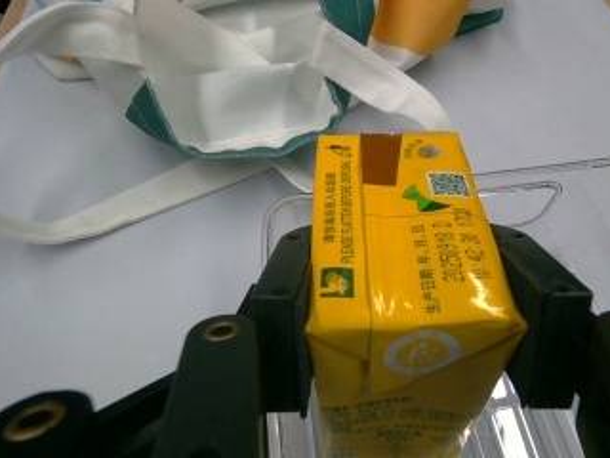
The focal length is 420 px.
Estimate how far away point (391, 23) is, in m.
0.267
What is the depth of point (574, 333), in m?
0.070
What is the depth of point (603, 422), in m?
0.065
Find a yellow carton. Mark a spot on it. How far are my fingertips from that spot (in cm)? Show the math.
Where the fingertips would meet: pixel (398, 253), depth: about 11.2 cm
Yellow carton: pixel (418, 327), depth: about 7.0 cm
Ahead = object depth - fingertip depth = 7.0 - 11.2 = -4.2 cm
Right of the fingertips: about 0.0 cm
Down from the fingertips: about 1.0 cm
Total distance = sqrt(ahead^2 + right^2 + down^2) = sqrt((-4.2)^2 + 0.0^2 + 1.0^2) = 4.3 cm
